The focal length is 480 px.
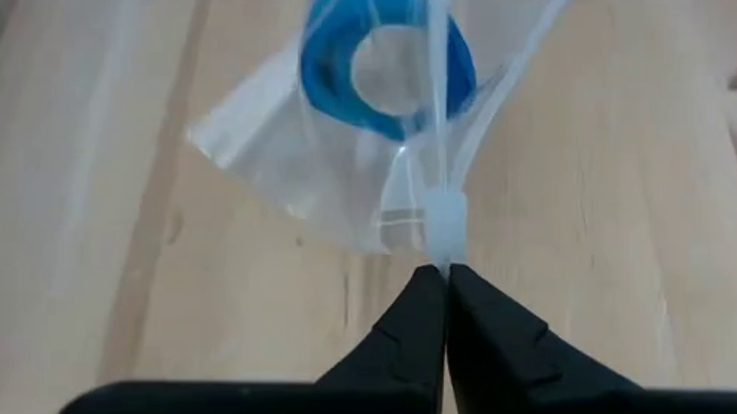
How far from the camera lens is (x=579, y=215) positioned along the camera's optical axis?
211 millimetres

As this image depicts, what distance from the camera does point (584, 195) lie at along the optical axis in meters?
0.214

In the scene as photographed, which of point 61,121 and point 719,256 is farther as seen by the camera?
point 61,121

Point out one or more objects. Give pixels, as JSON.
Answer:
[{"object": "clear plastic bag", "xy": [353, 157]}]

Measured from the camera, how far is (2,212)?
0.235 metres

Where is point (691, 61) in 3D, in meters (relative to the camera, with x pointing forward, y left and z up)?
(0.236, -0.164, 0.074)

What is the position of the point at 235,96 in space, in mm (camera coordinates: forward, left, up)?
(250, 68, 57)

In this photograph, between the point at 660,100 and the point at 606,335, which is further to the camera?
the point at 660,100

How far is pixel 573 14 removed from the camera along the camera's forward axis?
25.3 cm

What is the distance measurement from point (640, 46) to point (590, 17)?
0.031 meters

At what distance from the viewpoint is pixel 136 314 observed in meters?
0.211

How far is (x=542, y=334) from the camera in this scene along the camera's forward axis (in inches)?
2.72

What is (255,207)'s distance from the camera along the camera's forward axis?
22.6 centimetres

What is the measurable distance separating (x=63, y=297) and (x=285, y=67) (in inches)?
5.92

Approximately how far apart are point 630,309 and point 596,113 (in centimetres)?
9.4

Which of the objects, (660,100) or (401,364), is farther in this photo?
(660,100)

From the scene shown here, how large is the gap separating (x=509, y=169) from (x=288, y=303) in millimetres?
117

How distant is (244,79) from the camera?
0.254 m
